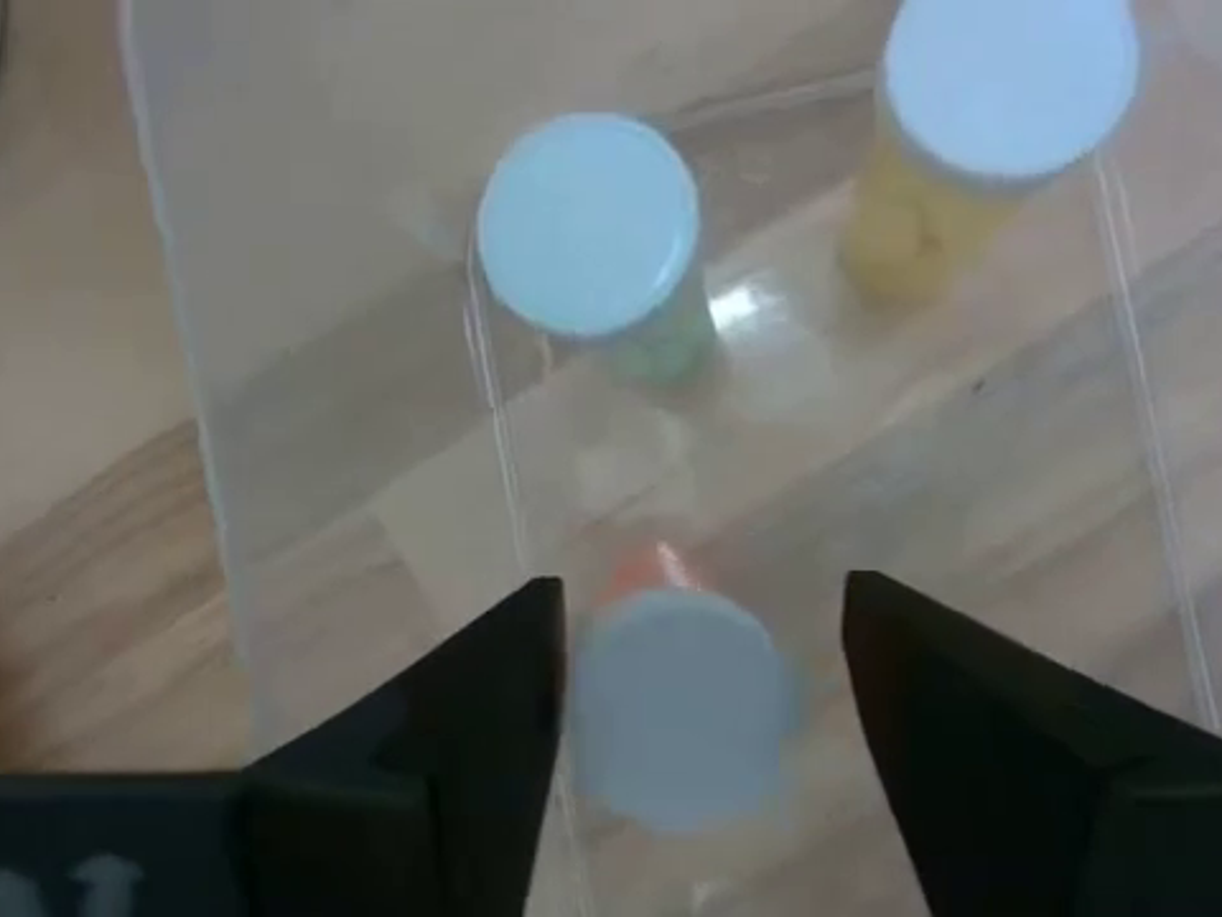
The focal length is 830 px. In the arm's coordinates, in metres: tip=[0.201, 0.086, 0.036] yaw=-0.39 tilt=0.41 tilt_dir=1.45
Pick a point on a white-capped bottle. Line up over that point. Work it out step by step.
White-capped bottle: at (678, 714)
Going straight down, the gripper lands at: (701, 604)
Gap right in the image ≈ -0.003 m
Gap up in the image ≈ -0.015 m
Image right, in the arm's axes = (cos(yaw), sin(yaw)) = (cos(-0.39), sin(-0.39)) = (0.925, -0.380)
Image up, in the arm's axes = (-sin(yaw), cos(yaw)) = (0.380, 0.925)
Move = gap right · image right + gap up · image up = -0.003 · (0.925, -0.380) + (-0.015) · (0.380, 0.925) = (-0.008, -0.013) m
New position = tip + move = (0.201, 0.086) + (-0.008, -0.013) = (0.193, 0.073) m
Distance to move = √((-0.008)² + (-0.013)²) = 0.015 m
Lined up before moving (within 0.02 m)? 0.015 < 0.02, so yes
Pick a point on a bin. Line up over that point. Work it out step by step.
Bin: at (222, 485)
Going straight down, the gripper lands at: (701, 604)
Gap right in the image ≈ -0.099 m
Gap up in the image ≈ 0.018 m
Image right, in the arm's axes = (cos(yaw), sin(yaw)) = (cos(-0.39), sin(-0.39)) = (0.925, -0.380)
Image up, in the arm's axes = (-sin(yaw), cos(yaw)) = (0.380, 0.925)
Move = gap right · image right + gap up · image up = -0.099 · (0.925, -0.380) + 0.018 · (0.380, 0.925) = (-0.085, 0.054) m
New position = tip + move = (0.201, 0.086) + (-0.085, 0.054) = (0.116, 0.140) m
Distance to move = √((-0.085)² + 0.054²) = 0.101 m
Lined up before moving (within 0.02 m)? 0.101 ≥ 0.02, so no
